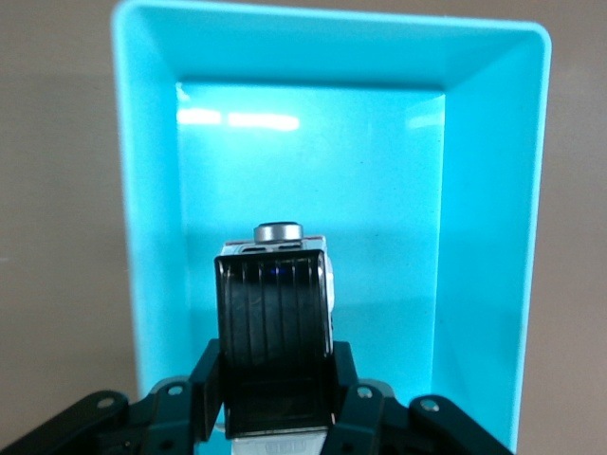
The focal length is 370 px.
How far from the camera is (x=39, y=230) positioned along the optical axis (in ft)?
0.90

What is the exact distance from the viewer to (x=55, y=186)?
0.27 meters

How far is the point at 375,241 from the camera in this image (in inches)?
12.50

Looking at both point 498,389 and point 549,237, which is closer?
point 498,389

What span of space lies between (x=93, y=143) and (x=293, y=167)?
15.1 cm

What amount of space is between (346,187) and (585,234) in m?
0.24

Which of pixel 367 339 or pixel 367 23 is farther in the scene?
pixel 367 339

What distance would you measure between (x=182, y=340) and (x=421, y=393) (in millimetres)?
226

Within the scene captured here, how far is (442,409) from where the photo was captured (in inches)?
4.11

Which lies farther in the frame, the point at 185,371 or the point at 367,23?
the point at 185,371

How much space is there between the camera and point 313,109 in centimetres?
29.3

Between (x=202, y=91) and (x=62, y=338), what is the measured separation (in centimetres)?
22.2

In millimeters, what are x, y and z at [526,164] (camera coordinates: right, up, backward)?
(136, 40, -224)

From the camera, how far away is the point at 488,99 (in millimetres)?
254

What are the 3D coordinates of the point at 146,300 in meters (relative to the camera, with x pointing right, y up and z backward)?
(-0.089, -0.040, -0.205)

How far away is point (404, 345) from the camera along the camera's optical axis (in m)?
0.34

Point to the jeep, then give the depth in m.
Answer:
(285, 248), 0.151 m

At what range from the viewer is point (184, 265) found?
290 millimetres
